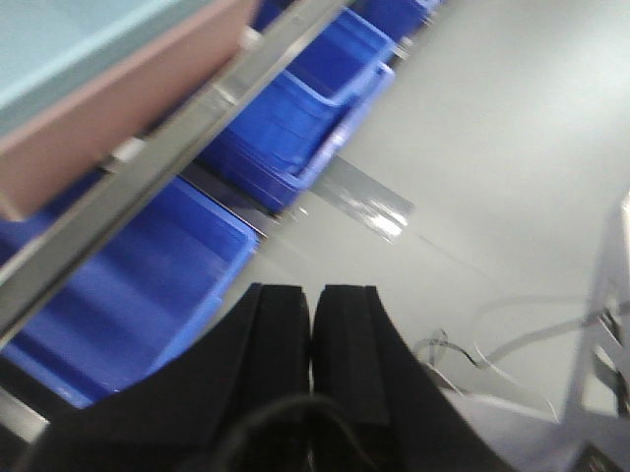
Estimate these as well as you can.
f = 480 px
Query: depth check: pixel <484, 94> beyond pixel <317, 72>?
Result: Yes
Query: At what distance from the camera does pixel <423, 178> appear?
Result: 1.42m
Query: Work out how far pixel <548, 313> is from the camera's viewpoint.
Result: 1.31m
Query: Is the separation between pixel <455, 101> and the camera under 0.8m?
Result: No
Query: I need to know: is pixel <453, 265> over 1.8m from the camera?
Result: No
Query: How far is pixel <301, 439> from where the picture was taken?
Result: 0.07m
